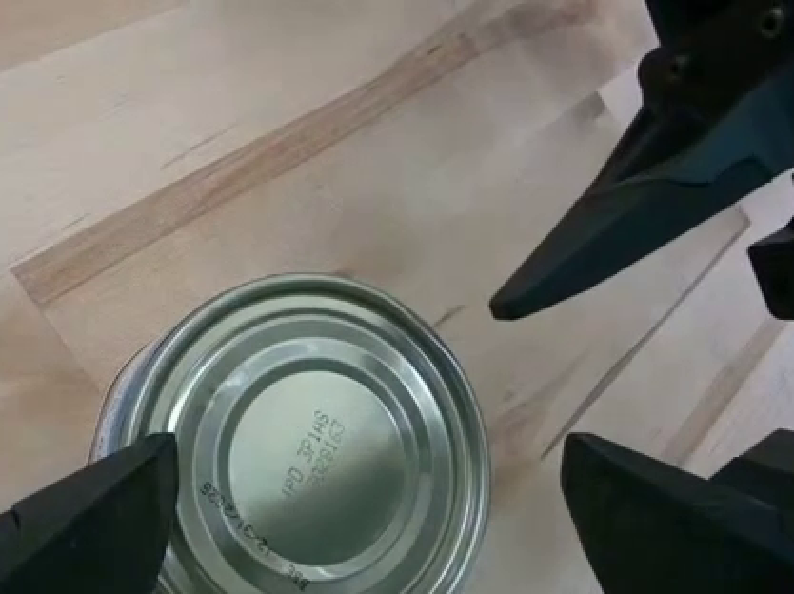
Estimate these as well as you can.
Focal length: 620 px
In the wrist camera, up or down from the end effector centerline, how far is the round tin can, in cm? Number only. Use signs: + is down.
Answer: -0.6
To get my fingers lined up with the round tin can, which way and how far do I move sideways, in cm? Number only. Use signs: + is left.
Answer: 1.3
